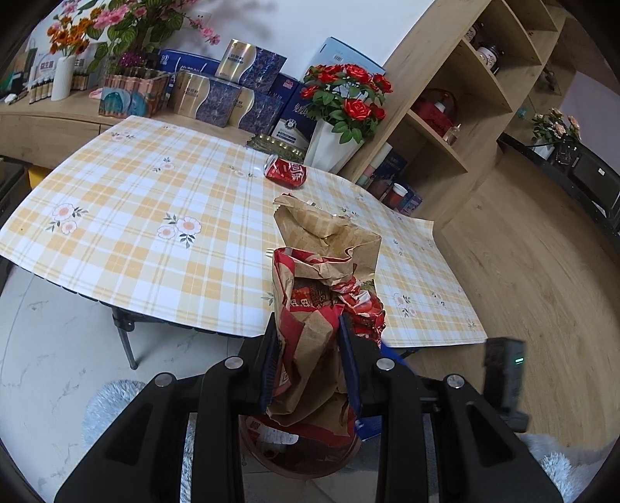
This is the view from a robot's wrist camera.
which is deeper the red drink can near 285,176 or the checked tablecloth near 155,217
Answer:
red drink can
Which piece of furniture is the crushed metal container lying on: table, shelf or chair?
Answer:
Table
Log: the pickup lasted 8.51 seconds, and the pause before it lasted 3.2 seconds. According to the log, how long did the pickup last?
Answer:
The pickup lasted 8.51 seconds.
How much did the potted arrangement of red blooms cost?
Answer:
Can't tell from the photo.
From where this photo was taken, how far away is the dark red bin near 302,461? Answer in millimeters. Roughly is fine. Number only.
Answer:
398
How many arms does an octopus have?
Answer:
Eight arms
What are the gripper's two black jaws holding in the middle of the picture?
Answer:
They are holding a crumpled brown and red paper bag.
